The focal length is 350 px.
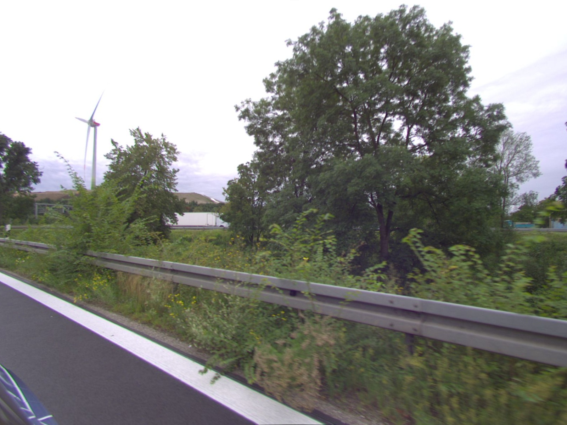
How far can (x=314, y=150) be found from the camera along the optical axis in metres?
15.3

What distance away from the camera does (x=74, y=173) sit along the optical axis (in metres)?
8.21

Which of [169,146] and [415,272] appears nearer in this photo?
[415,272]

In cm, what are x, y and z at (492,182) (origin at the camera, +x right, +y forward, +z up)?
(790, 1304, 111)

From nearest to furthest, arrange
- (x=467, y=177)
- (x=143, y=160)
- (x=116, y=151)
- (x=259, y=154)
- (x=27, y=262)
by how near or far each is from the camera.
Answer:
(x=27, y=262) < (x=467, y=177) < (x=259, y=154) < (x=143, y=160) < (x=116, y=151)

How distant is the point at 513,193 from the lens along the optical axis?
44.8ft

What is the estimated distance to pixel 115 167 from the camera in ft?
102

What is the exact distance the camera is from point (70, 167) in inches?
323

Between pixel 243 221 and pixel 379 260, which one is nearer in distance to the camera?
pixel 379 260

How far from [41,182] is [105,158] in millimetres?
12395

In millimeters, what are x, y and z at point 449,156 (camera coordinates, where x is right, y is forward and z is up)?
(7553, 15765, 2469)

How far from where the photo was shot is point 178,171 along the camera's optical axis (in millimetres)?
33990

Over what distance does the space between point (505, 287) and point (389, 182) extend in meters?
36.1

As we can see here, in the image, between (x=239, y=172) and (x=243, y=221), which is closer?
(x=243, y=221)

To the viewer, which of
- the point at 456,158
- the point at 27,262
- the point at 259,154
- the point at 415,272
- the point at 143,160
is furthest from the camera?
the point at 143,160

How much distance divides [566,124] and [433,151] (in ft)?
27.2

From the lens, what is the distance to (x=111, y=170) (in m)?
32.4

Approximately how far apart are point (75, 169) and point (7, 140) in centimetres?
4118

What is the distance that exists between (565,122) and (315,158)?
40.8ft

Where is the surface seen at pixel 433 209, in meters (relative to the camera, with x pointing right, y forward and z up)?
(7.80, 18.04, 0.17)

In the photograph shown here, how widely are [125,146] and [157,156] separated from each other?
15.5 ft

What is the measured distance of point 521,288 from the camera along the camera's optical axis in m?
23.7

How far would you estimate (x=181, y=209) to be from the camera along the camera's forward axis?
36.0 meters
